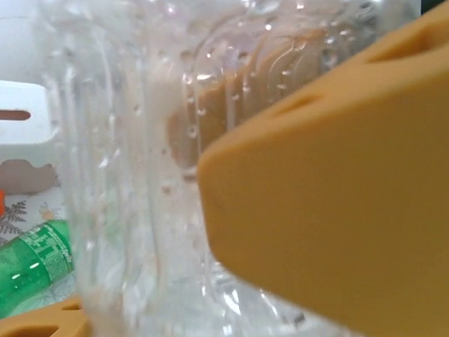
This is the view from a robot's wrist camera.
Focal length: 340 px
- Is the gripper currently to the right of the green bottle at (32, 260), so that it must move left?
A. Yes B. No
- A.
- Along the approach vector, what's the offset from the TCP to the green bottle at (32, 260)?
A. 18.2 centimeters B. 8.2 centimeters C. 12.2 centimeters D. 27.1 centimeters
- A.
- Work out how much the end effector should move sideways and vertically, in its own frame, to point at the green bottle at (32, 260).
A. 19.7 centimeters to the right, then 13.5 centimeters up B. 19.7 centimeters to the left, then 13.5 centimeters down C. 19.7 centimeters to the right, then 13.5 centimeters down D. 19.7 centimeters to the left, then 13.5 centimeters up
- B.
